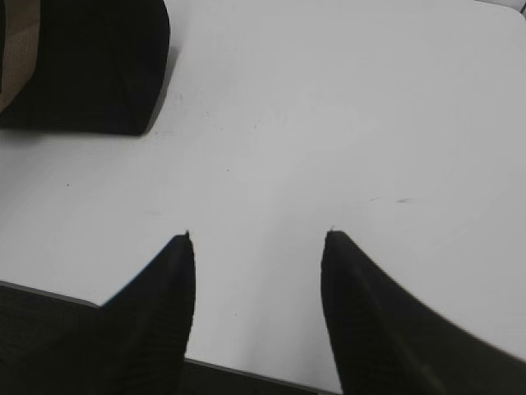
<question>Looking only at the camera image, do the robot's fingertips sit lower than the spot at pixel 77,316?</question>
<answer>No</answer>
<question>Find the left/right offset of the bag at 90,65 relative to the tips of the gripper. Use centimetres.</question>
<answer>Left: 14.9 cm</answer>
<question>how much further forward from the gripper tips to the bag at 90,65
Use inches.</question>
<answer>11.2 in</answer>
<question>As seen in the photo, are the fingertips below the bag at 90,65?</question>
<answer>Yes</answer>
